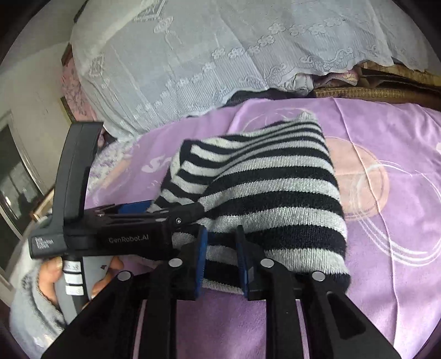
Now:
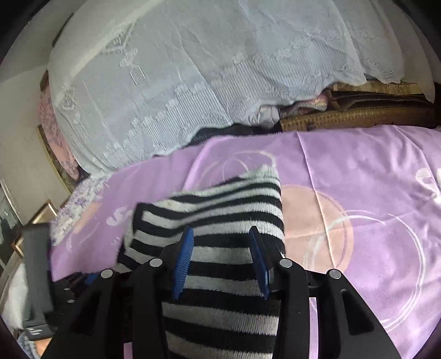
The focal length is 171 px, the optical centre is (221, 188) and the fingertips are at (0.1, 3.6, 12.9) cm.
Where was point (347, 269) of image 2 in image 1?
[385, 204]
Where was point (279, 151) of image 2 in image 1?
[318, 109]
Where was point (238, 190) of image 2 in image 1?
[283, 130]
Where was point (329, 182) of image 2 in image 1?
[364, 138]
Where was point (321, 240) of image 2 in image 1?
[362, 179]
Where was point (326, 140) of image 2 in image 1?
[360, 105]
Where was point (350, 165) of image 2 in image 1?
[381, 127]
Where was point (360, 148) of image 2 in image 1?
[389, 115]
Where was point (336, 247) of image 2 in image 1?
[375, 185]
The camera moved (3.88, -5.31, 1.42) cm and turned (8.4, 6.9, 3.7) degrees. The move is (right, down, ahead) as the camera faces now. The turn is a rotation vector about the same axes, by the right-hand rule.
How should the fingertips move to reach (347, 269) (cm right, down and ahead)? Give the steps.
Match in image 1: (385, 204)
Lens distortion: too large to triangulate
Depth ≈ 11.6 cm
Right of the camera ≈ 12.0 cm
Down from the camera ≈ 7.7 cm
From the fingertips = (right, down, depth) - fingertips = (12.0, 7.7, 11.6) - (0.1, 3.6, 12.9) = (11.9, 4.1, -1.3) cm
Between the fingers? no
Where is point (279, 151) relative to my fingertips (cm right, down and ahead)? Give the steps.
Match in image 1: (318, 109)
Lens distortion: too large to triangulate
Depth ≈ 29.8 cm
Right of the camera ≈ 10.7 cm
Down from the camera ≈ -6.9 cm
From the fingertips = (right, down, depth) - fingertips = (10.7, -6.9, 29.8) - (0.1, 3.6, 12.9) = (10.6, -10.5, 16.9) cm
Between the fingers? no
